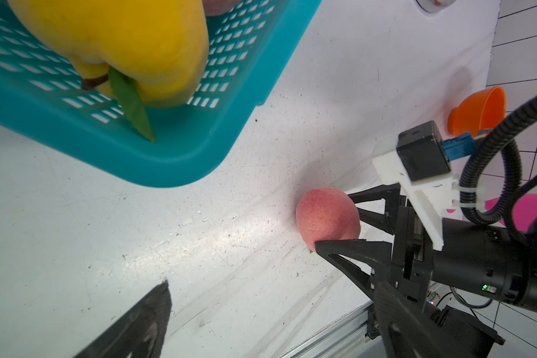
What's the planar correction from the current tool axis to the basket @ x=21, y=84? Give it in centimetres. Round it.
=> The alignment correction needed for the basket @ x=21, y=84 in the tool frame is 9 centimetres to the left and 8 centimetres up.
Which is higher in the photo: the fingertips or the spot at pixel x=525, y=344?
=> In the photo, the fingertips appear higher than the spot at pixel x=525, y=344.
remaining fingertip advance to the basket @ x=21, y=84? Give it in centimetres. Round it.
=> Only counting the approach direction, the basket @ x=21, y=84 is forward of the fingertip plane by 2 centimetres.
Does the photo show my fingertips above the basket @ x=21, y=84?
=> No.
